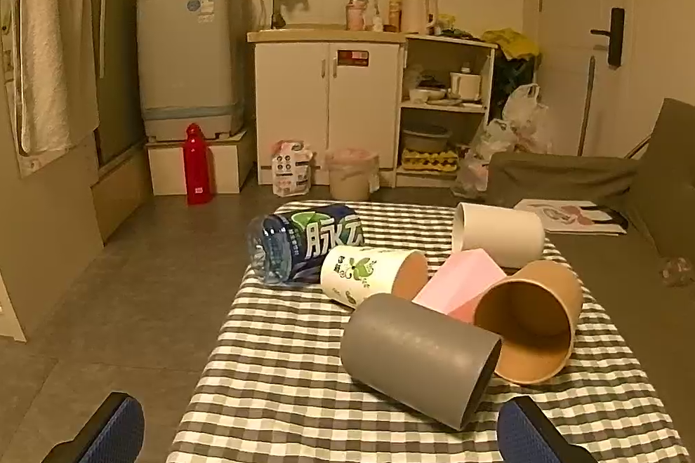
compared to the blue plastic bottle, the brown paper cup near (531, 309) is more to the right in this shot.
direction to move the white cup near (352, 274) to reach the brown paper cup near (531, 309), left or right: right
